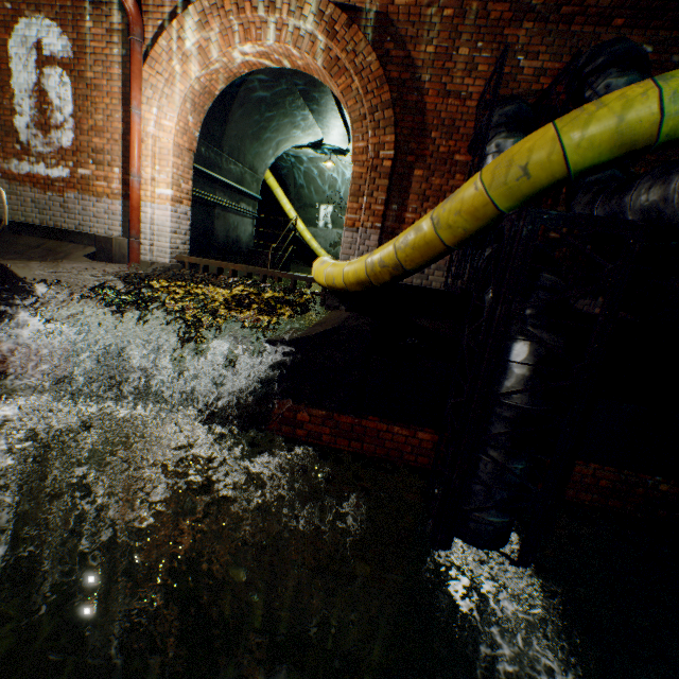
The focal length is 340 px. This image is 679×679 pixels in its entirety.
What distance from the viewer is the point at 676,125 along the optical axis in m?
2.02

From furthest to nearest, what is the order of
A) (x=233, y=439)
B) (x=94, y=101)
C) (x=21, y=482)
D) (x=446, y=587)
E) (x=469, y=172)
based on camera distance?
(x=94, y=101), (x=21, y=482), (x=469, y=172), (x=233, y=439), (x=446, y=587)

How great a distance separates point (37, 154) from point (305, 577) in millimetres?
8524

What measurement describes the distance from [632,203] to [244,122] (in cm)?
855

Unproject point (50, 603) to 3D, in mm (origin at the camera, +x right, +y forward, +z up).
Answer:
(-4211, 4945, -3840)

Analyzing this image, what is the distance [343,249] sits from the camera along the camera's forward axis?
5789 millimetres

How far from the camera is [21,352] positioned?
449cm

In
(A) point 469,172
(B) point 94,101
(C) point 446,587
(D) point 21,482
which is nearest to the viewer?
(C) point 446,587

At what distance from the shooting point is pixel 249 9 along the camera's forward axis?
16.7 ft

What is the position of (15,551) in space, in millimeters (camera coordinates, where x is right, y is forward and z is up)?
(-5079, 5320, -3317)

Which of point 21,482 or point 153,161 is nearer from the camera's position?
point 21,482

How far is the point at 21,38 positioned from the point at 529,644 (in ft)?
39.4

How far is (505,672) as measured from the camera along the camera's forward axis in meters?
4.30

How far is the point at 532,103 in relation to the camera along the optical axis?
4.87m

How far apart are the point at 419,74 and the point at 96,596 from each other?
902cm

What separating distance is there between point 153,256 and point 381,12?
537 cm

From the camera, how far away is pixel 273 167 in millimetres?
14789

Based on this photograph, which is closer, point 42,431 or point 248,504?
point 248,504

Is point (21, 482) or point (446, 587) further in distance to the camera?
point (21, 482)

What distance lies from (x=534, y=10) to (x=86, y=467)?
867 cm

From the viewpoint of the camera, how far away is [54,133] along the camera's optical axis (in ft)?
20.1

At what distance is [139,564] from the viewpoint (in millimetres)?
5211

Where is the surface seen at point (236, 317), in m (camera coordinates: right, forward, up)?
(-1.64, 5.39, 0.35)
